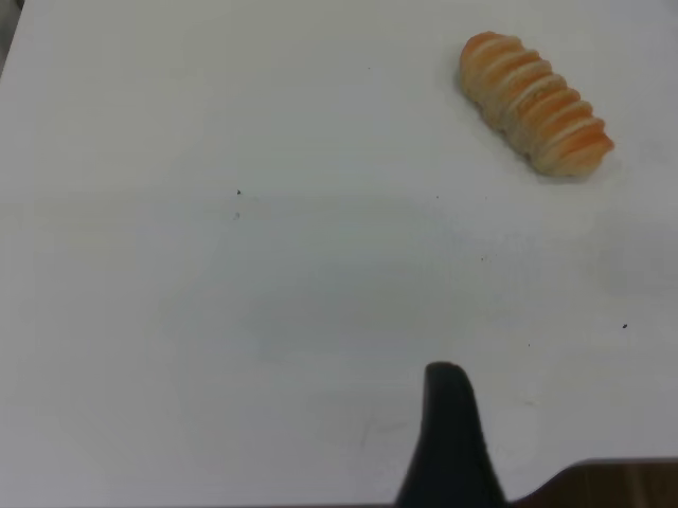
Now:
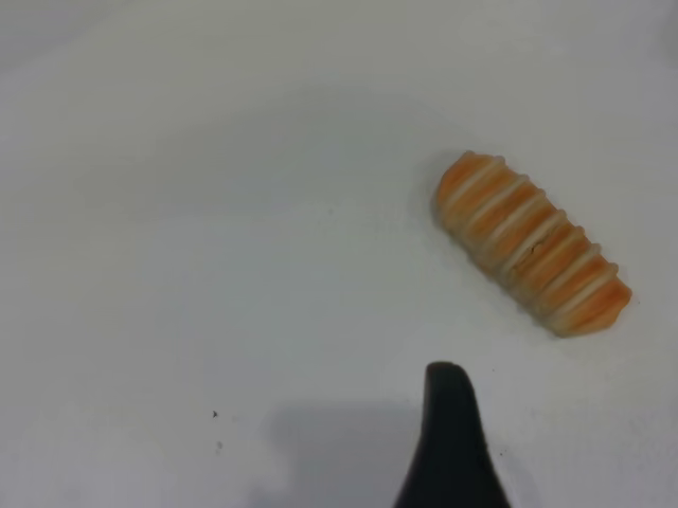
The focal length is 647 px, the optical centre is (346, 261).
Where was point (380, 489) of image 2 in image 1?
[372, 267]
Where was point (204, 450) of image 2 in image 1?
[226, 215]
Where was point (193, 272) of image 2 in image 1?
[244, 91]
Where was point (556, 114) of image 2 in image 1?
[568, 32]
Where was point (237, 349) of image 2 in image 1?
[270, 150]
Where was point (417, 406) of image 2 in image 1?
[416, 214]
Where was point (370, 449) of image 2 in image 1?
[369, 237]
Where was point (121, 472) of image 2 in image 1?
[151, 219]
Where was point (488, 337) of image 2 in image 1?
[486, 174]
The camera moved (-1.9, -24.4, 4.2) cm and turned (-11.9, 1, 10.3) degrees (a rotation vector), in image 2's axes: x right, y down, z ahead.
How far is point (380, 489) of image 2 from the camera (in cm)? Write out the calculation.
In image 1: (372, 267)
Lens distortion: small
Corrected for the turn = (372, 267) rotated by (11.9, -1, -10.3) degrees = (350, 128)
Shift in y = 128 − 489 = -361 px
Pixels from centre = 128 − 261 = -133 px
Depth = (focal length × move down − pixels from centre × move ahead) ÷ shift = (647 × (-24.4) − (-133) × 4.2) ÷ (-361) = (-15786.8 − (-558.6)) ÷ (-361) = -15228.2 ÷ (-361) = 42.2 cm
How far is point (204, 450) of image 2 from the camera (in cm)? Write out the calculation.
In image 1: (226, 215)
Lens distortion: small
Corrected for the turn = (226, 215) rotated by (11.9, -1, -10.3) degrees = (191, 101)
Shift in y = 101 − 450 = -349 px
Pixels from centre = 101 − 261 = -160 px
Depth = (focal length × move down − pixels from centre × move ahead) ÷ shift = (647 × (-24.4) − (-160) × 4.2) ÷ (-349) = (-15786.8 − (-672)) ÷ (-349) = -15114.8 ÷ (-349) = 43.3 cm
